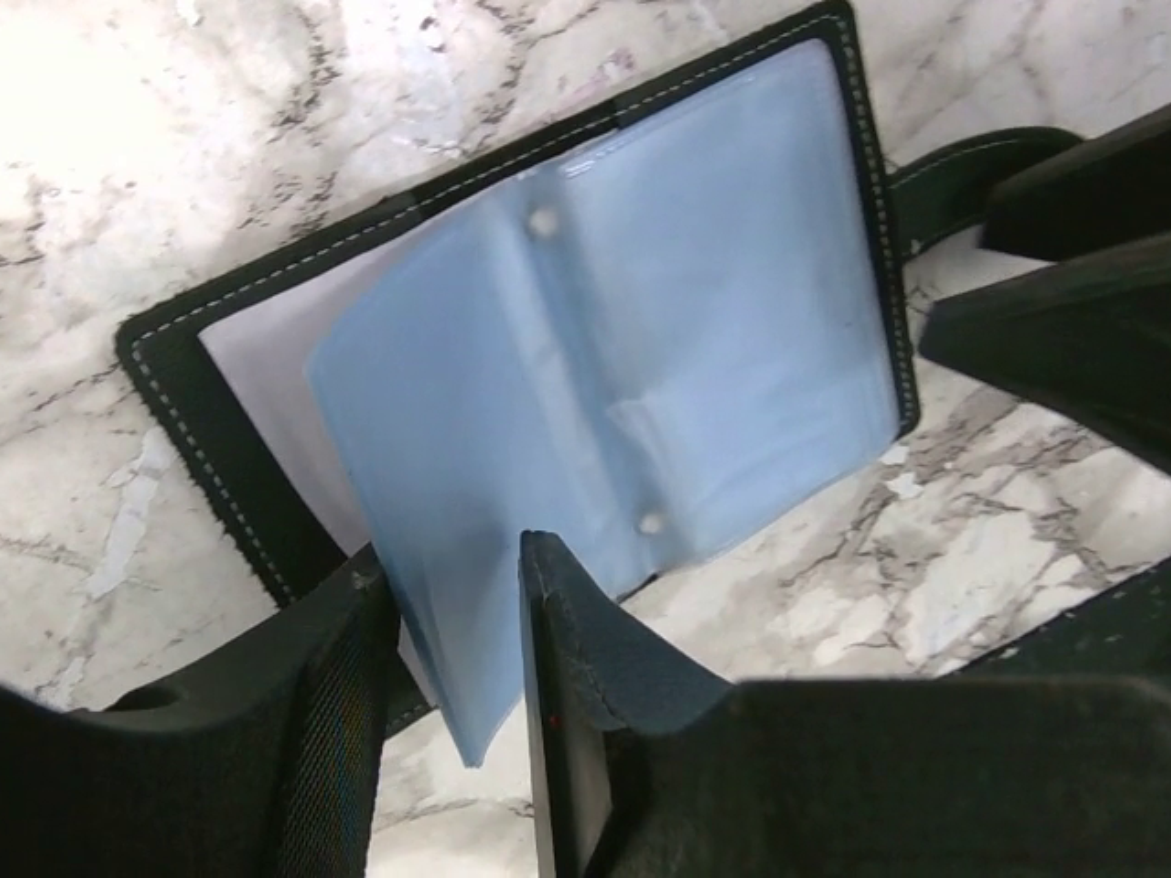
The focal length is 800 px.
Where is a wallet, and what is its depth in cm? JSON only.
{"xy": [580, 348], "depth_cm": 15.9}
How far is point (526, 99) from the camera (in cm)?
14.8
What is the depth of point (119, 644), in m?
0.155
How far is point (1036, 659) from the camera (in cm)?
25.9
